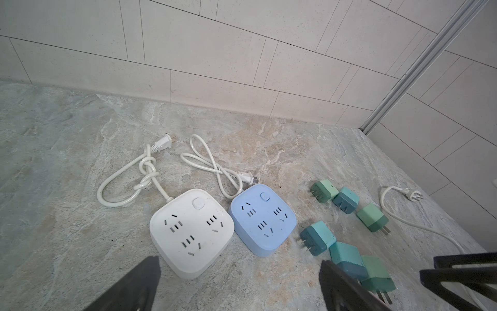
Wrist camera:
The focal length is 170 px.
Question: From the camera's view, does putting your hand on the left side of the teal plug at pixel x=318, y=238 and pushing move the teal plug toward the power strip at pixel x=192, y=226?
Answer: No.

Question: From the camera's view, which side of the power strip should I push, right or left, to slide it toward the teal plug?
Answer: Left.

